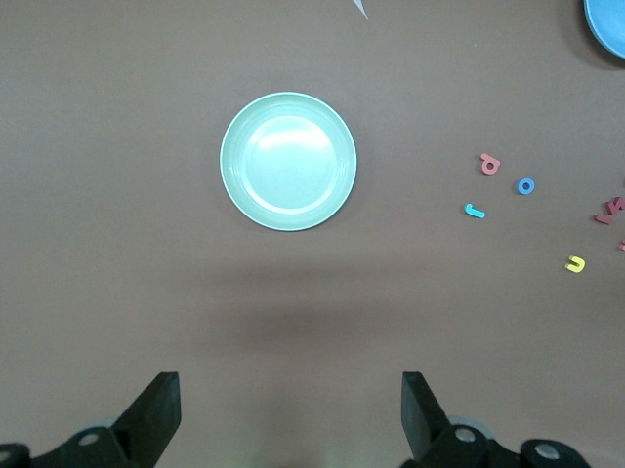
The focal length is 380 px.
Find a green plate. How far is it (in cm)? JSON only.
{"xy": [287, 161], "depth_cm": 56.4}
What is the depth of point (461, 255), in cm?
59.5
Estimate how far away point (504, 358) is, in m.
0.622
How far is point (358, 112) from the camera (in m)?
0.560
